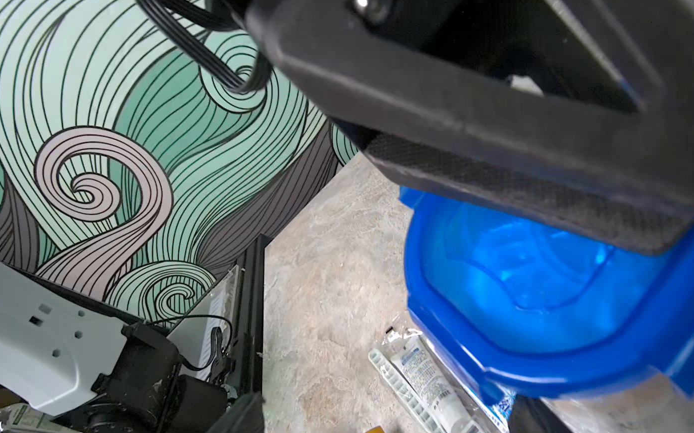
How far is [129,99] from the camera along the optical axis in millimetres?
514

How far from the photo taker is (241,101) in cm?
54.1

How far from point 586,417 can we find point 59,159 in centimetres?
67.7

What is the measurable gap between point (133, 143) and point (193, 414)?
378 millimetres

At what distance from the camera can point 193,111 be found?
0.54 meters

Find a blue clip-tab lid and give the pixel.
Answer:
(593, 298)

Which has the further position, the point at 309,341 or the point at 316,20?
the point at 309,341

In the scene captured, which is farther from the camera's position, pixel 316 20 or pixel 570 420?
pixel 570 420

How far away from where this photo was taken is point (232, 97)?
0.54m

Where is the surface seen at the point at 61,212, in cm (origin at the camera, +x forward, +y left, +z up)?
(57.3, 44.0, 0.6)

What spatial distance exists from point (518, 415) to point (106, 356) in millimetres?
346

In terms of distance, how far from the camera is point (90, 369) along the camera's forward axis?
30.2 centimetres

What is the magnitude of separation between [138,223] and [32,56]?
24.6cm

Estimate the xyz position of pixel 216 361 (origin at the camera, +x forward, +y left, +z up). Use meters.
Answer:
(0.477, 0.175, -0.185)

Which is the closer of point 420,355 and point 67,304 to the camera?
point 420,355

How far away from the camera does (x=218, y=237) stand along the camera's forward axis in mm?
647

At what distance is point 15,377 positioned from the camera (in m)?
0.28

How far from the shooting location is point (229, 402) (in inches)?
15.48
